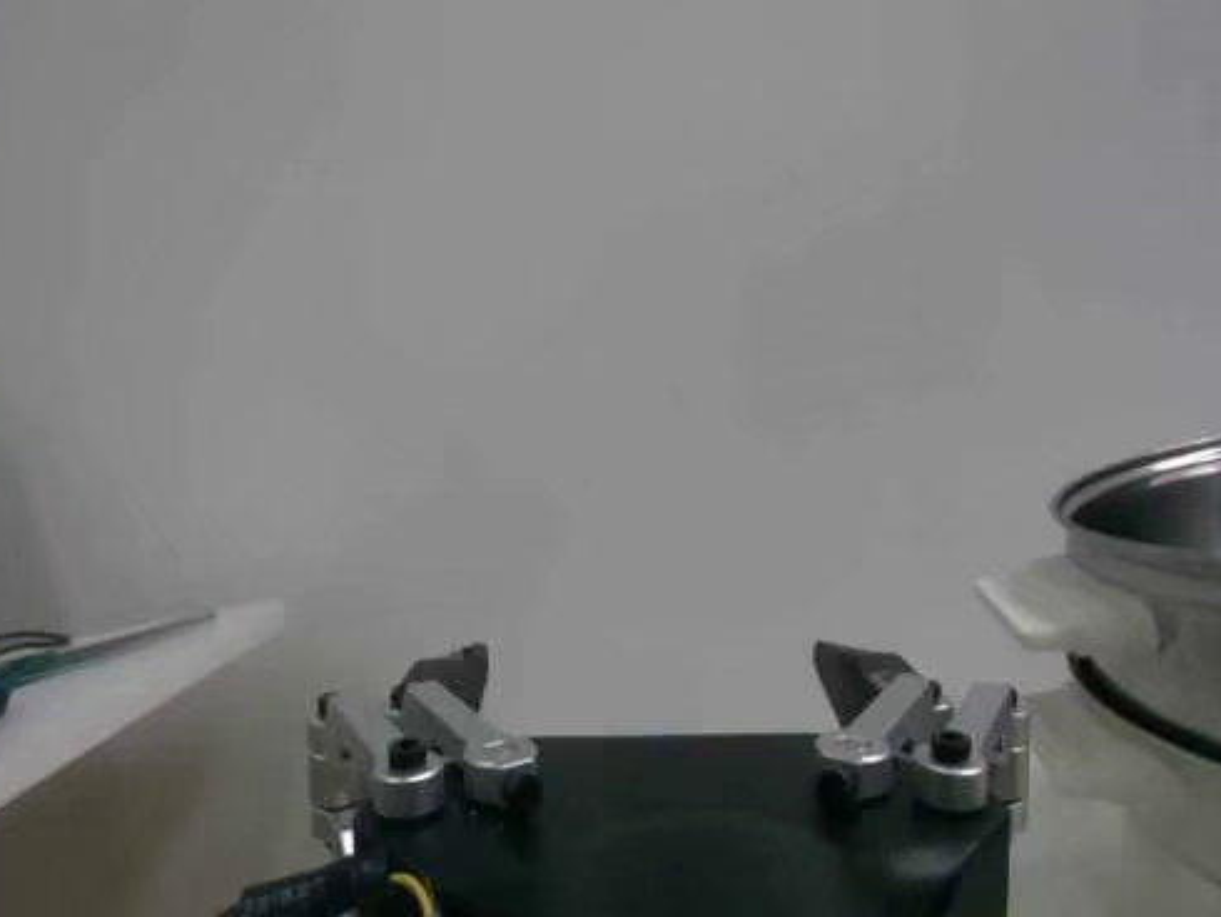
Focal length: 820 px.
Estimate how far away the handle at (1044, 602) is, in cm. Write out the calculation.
Physical size ≈ 6.9 cm
Endpoints: (979, 596), (1150, 612)
Size in the image = sqrt((1150 - 979)^2 + (612 - 596)^2) = 172 px
Distance from the camera = focal length * physical size / size in the image = 820 * 6.9 / 172 = 32.9 cm
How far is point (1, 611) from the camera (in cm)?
70.3
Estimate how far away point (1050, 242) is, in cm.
60.0
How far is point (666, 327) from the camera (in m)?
0.633
